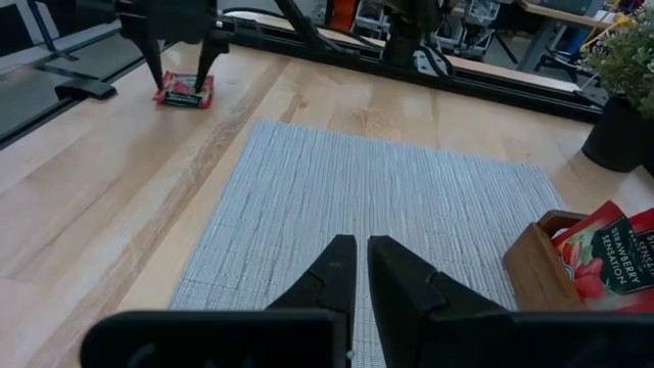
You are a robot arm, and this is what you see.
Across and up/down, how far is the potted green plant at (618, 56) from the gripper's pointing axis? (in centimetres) It's 30.9 cm to the right and 6.0 cm up in the gripper's frame.
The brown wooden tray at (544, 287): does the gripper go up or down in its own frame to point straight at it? In the end effector's frame, pointing straight at the brown wooden tray at (544, 287) requires the gripper to move down.
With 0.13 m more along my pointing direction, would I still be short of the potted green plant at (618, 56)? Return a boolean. True
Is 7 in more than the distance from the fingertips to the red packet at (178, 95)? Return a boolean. False
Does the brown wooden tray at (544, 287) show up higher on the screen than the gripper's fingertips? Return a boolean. False.
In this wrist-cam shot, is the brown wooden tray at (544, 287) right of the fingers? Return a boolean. True
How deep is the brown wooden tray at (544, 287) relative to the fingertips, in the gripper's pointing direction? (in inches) Approximately 4.0 in.
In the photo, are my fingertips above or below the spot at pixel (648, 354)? In the photo, the fingertips are above the spot at pixel (648, 354).
